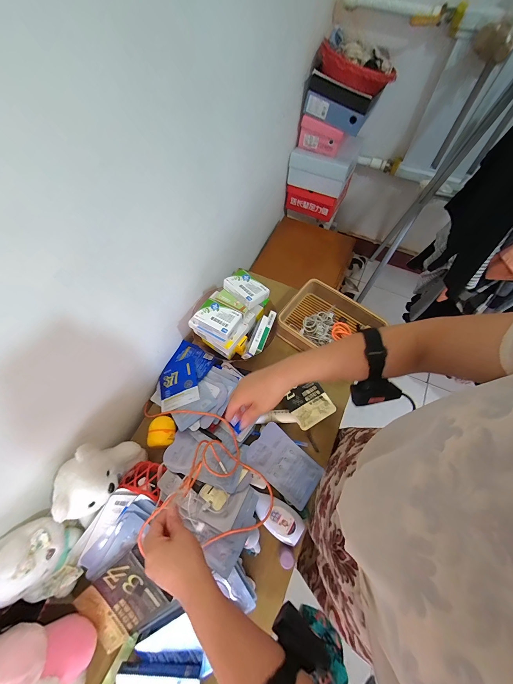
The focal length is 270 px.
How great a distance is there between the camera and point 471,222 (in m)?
0.848

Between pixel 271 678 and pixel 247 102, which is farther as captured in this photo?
pixel 247 102

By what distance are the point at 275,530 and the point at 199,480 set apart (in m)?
0.205

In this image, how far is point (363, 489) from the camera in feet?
1.020

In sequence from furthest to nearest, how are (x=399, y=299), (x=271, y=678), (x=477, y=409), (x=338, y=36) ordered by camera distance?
(x=399, y=299) > (x=338, y=36) > (x=271, y=678) > (x=477, y=409)

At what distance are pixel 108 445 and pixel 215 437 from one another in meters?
0.256

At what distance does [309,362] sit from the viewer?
400 mm

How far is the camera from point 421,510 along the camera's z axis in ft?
0.750

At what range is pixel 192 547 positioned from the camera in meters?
0.377

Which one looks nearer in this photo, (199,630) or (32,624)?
(199,630)

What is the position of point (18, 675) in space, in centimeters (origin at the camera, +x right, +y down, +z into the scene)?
(-36.9, 51.7, 41.4)

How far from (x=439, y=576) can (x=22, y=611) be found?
2.382 ft

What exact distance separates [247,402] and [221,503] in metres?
0.317

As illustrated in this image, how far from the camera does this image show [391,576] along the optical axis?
0.214 m

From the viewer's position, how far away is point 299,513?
63.6 centimetres

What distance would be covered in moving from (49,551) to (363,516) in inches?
22.33

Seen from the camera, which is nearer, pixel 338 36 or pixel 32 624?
pixel 32 624

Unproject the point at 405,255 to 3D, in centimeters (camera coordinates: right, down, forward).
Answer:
(85.6, -49.7, 153.9)

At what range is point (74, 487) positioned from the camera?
0.500 meters

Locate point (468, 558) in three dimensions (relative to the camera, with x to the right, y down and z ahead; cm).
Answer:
(14.7, 15.0, 18.5)

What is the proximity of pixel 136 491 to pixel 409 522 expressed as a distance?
1.713 feet

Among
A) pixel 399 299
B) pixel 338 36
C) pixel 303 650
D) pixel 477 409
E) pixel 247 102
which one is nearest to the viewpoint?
pixel 477 409

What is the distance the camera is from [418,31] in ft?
2.752
